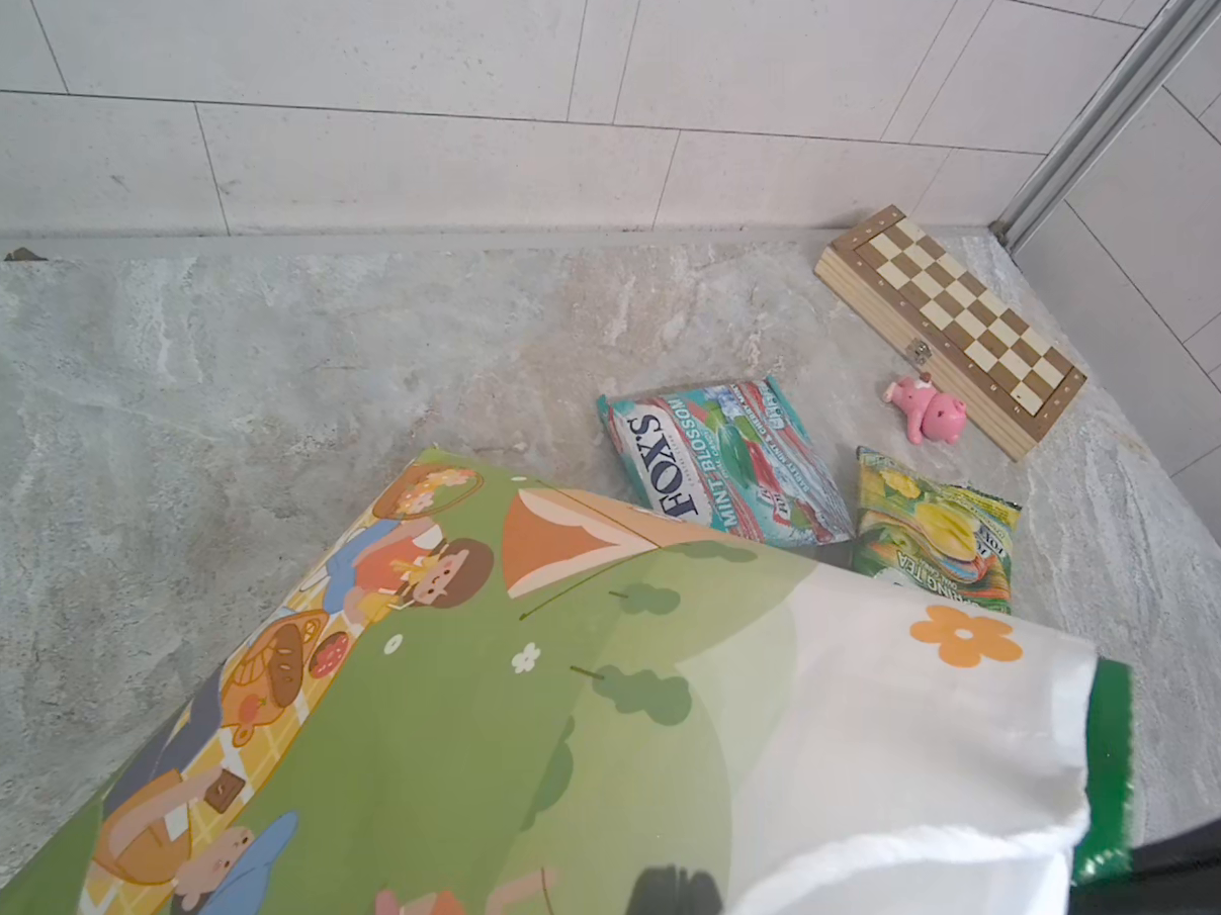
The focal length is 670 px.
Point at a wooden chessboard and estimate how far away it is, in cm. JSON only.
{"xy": [889, 269], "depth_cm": 62.0}
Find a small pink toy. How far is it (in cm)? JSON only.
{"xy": [936, 413], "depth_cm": 56.0}
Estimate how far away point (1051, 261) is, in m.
0.79
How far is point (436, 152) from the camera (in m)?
0.49
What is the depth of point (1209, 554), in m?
0.60
